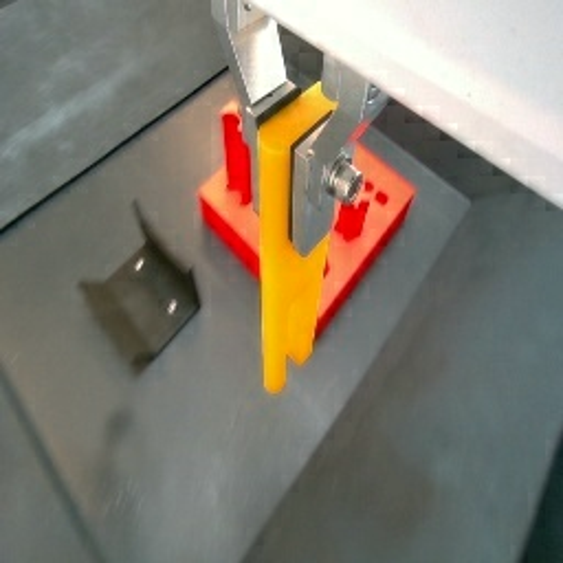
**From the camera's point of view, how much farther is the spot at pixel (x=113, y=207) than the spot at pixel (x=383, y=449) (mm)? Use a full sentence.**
Along the optical axis, the spot at pixel (x=113, y=207) is offset behind the spot at pixel (x=383, y=449) by 204 millimetres.

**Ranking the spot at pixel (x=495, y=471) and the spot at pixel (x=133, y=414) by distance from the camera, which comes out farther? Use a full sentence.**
Comparing the spot at pixel (x=133, y=414) and the spot at pixel (x=495, y=471), the more distant object is the spot at pixel (x=133, y=414).

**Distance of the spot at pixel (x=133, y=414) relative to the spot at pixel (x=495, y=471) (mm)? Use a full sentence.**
The distance separating the spot at pixel (x=495, y=471) and the spot at pixel (x=133, y=414) is roughly 375 millimetres.

